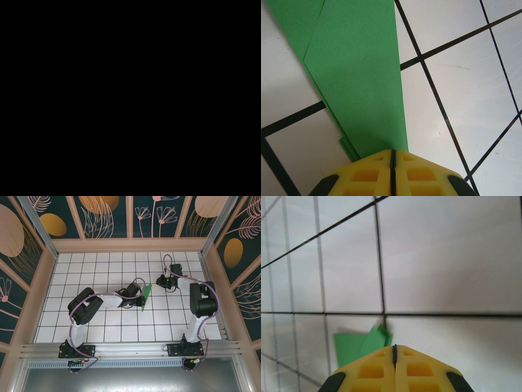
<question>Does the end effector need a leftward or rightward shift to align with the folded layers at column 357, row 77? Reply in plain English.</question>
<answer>Left, no doubt.</answer>
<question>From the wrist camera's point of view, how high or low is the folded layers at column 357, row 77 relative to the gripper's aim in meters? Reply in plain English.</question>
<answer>Looks like 0.044 metres up.</answer>
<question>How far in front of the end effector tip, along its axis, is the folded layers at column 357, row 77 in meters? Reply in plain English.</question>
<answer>About 0.013 metres, forward only.</answer>
